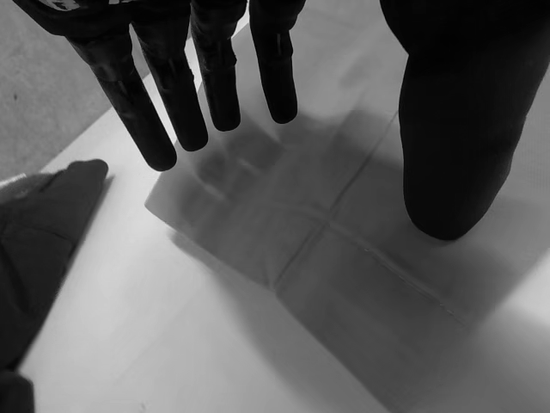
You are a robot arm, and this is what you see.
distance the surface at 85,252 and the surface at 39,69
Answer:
17.2 inches
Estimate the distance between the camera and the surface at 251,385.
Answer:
5.8 inches
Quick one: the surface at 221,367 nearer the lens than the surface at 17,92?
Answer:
yes
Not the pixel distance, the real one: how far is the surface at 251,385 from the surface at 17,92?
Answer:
24.0 inches
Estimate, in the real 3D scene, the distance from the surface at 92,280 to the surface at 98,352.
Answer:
2.4 inches
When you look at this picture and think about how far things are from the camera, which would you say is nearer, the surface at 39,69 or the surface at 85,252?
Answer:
the surface at 85,252
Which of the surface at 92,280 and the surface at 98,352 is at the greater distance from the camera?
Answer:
the surface at 92,280
